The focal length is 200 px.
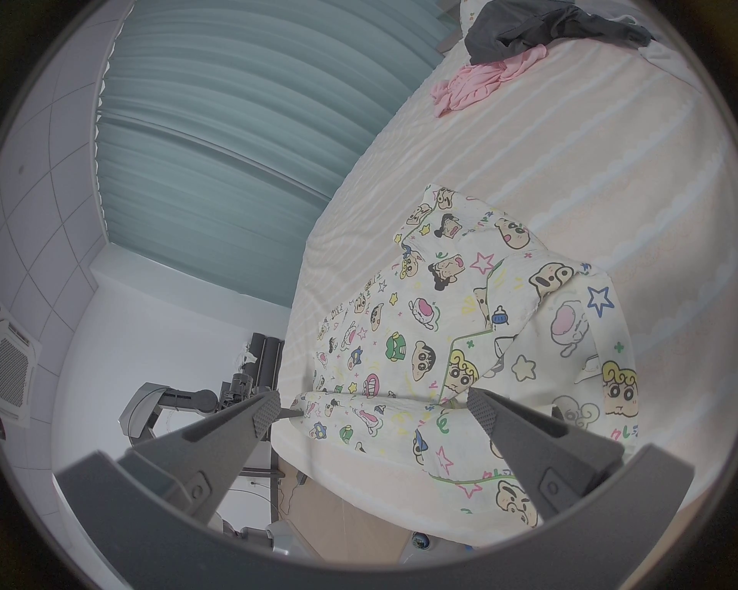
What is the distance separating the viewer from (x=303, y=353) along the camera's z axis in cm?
68.7

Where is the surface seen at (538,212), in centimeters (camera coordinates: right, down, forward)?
(19.3, -9.4, 17.3)

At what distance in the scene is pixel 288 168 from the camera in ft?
4.078

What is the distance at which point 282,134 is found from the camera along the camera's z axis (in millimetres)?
1047

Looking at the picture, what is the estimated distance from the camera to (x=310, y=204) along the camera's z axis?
1480mm

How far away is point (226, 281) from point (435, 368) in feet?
8.428

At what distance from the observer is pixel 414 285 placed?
1.026 feet

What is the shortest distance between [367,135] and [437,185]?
3.904 ft

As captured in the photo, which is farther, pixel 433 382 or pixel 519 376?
pixel 433 382

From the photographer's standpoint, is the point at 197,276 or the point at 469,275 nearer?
the point at 469,275

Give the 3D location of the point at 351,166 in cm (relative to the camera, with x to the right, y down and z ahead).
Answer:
(-12.5, -92.6, 127.8)

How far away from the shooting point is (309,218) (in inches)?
62.38

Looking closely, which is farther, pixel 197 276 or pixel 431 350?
pixel 197 276

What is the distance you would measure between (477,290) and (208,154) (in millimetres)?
1857

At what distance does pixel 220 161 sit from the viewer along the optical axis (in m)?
1.091

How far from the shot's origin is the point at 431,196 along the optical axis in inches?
12.69

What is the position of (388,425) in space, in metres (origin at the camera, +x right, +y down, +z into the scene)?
(0.026, 0.169, 0.230)

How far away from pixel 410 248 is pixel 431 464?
28.8 centimetres

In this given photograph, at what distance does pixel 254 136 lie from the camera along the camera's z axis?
1.013 meters

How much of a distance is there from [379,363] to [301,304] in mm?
702

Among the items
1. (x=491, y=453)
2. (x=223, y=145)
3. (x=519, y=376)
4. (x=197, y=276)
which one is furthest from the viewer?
(x=197, y=276)

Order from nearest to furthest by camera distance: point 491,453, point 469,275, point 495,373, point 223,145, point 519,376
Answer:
point 491,453, point 519,376, point 495,373, point 469,275, point 223,145

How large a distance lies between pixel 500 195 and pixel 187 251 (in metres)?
2.590
